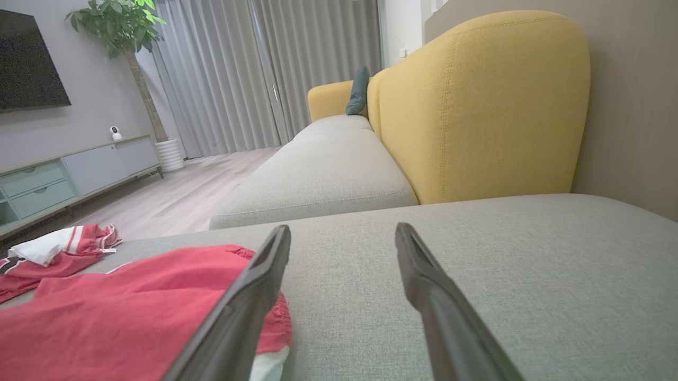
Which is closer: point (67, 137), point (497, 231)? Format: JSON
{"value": "point (497, 231)"}
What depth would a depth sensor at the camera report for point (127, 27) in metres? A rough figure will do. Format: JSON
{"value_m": 2.6}
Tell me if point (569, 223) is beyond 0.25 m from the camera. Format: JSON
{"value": true}
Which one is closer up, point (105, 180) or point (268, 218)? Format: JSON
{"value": "point (268, 218)"}
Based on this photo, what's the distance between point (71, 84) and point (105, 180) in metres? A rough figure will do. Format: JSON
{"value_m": 1.0}
